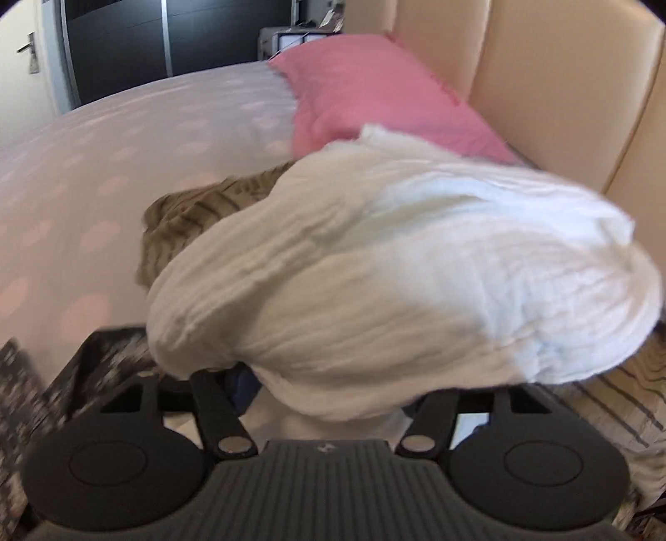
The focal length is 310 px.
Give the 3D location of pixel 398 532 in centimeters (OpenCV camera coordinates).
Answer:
(1.1, 3.8, 3.5)

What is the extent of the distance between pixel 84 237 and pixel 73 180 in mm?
244

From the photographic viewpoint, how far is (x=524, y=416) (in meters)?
0.060

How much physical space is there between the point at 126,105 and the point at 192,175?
0.695 metres

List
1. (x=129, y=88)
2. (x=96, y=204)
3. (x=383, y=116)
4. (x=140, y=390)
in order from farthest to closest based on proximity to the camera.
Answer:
1. (x=129, y=88)
2. (x=383, y=116)
3. (x=96, y=204)
4. (x=140, y=390)

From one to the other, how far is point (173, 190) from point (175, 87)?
2.489 feet

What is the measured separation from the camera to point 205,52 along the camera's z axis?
159.7 cm

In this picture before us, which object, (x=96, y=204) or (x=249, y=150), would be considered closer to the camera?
(x=96, y=204)

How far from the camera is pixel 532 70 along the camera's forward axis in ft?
1.515

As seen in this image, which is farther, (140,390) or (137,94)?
(137,94)

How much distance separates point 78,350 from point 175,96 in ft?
2.950

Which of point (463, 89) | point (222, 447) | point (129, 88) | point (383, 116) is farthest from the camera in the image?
point (129, 88)

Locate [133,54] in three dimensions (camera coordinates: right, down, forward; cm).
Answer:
(-131.4, -156.0, 138.0)

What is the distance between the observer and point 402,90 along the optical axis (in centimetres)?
56.2

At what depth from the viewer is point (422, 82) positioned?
1.923 feet

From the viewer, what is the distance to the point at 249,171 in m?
0.490

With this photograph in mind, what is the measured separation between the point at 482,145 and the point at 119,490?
2.357 ft

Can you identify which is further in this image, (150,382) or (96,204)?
(96,204)

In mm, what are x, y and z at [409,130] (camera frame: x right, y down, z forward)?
(158, -291, 529)

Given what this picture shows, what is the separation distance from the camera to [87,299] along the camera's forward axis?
0.305 m

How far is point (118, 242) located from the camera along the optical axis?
1.208ft

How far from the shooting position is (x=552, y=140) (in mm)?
499

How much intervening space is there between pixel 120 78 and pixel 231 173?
2036mm
